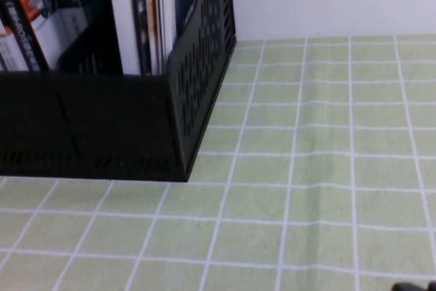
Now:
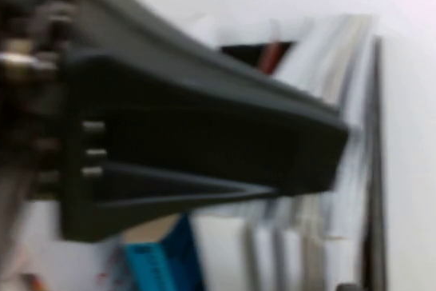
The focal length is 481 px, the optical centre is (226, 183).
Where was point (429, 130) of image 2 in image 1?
out of view
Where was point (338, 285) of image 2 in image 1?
on the gripper
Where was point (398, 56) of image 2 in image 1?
out of view
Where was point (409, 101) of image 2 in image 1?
out of view
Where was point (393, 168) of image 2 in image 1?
out of view
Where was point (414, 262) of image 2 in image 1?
out of view
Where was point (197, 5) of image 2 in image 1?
out of view
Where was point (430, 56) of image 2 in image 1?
out of view
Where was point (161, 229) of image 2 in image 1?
out of view
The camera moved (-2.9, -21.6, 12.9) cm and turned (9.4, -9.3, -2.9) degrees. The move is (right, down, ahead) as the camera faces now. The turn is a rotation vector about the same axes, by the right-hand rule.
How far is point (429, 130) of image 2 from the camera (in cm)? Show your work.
In image 1: out of view, so can't triangulate
Depth by eye ≈ 34.0 cm
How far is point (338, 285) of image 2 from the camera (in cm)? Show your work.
In image 1: it moves with the camera, so can't triangulate
Depth by eye ≈ 10.8 cm
